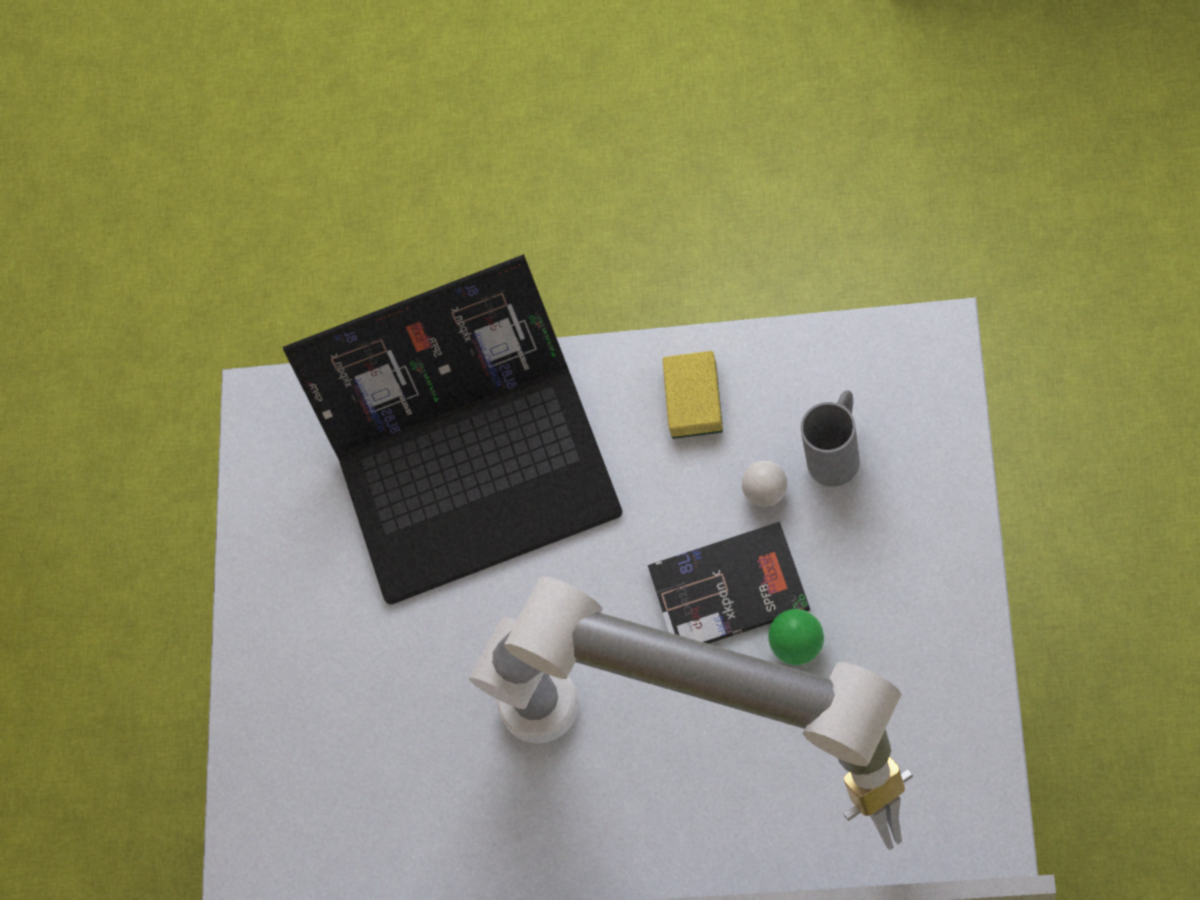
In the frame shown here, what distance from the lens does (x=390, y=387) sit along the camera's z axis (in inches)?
112.00

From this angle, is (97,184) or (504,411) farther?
(97,184)

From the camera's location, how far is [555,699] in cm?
269.4

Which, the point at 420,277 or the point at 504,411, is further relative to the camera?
the point at 420,277

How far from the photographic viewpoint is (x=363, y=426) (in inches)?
113.15

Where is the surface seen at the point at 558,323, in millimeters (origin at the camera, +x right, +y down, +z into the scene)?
(-68, -207, 3694)

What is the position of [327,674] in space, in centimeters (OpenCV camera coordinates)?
(-33.9, 27.9, 280.2)

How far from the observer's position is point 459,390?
287.4cm

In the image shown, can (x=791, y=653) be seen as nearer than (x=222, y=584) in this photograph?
Yes

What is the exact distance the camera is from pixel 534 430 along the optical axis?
2.872 meters

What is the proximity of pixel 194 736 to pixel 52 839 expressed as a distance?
26.7 centimetres

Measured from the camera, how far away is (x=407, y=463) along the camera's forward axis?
9.457 feet

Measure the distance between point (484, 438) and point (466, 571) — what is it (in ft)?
0.590

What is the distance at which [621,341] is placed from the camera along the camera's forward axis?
114.79 inches

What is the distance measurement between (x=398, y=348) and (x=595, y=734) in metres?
0.538

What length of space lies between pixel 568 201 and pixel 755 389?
1.011 m

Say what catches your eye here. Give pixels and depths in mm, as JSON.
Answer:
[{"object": "sponge", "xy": [692, 394], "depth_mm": 2835}, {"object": "mug", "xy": [831, 441], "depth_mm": 2813}]

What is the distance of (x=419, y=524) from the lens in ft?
9.341
